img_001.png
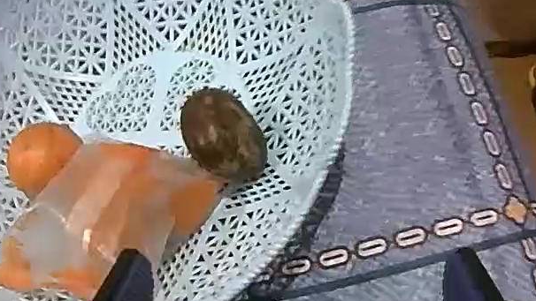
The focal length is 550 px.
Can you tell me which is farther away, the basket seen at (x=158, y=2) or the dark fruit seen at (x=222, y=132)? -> the basket
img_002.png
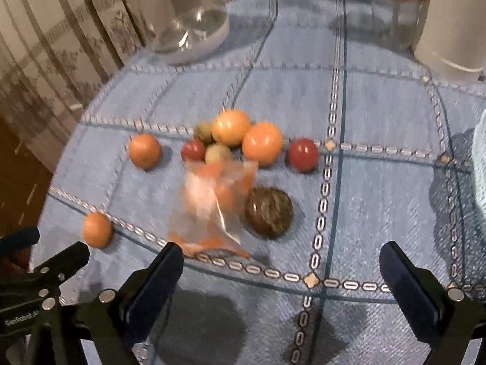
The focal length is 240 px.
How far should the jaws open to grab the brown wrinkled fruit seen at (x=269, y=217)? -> ~4.0 centimeters
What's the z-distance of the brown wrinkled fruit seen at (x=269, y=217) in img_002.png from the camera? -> ~18.7 centimeters
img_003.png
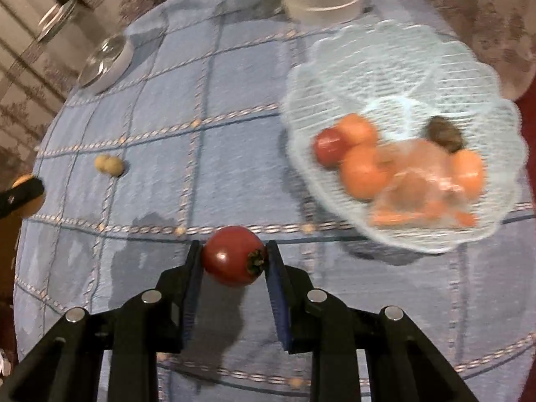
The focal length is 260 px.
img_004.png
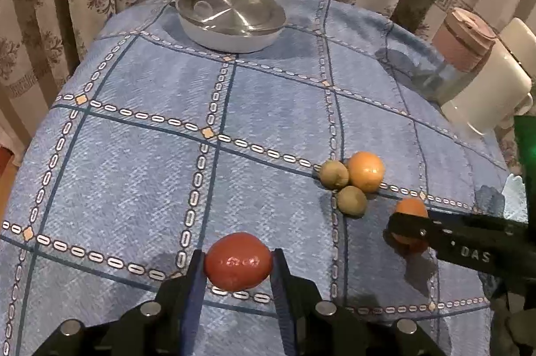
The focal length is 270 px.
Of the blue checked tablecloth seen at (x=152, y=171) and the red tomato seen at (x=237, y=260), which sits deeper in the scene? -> the blue checked tablecloth
